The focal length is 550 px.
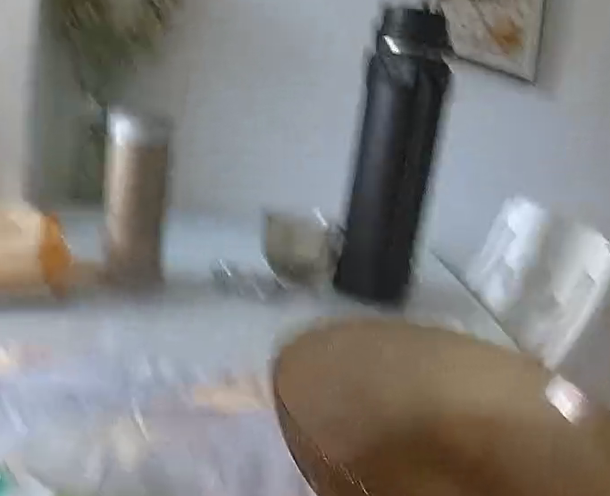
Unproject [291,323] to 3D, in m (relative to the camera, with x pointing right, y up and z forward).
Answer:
(-0.014, -0.080, 0.587)

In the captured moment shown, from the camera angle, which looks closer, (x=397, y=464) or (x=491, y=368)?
(x=397, y=464)

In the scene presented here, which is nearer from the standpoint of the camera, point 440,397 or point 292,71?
point 440,397

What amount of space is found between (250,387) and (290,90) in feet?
2.556

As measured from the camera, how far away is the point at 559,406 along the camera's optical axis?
38.4cm

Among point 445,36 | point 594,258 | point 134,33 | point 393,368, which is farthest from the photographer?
point 134,33

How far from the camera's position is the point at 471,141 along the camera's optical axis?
3.732ft

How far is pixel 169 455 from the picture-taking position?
1.045 feet

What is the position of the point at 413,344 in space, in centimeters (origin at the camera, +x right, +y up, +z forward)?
(8.9, -7.4, 43.4)

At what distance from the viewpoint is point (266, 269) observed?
29.98 inches

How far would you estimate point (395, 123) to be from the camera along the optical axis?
64.9cm

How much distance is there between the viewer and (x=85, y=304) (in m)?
0.525

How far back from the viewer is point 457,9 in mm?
1041

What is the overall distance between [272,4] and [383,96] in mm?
496

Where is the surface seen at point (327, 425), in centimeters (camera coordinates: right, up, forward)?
(1.7, -11.8, 35.7)

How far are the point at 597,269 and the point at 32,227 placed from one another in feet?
2.408

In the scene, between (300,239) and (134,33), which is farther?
(134,33)

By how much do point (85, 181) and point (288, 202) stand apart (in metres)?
0.410

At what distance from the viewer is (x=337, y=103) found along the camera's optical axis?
109.0 centimetres

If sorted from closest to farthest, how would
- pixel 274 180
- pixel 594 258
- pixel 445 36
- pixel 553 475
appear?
pixel 553 475 → pixel 445 36 → pixel 594 258 → pixel 274 180

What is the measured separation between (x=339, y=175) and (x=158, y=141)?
609 millimetres

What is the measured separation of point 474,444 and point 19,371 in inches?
14.19

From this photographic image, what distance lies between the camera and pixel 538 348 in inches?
30.84
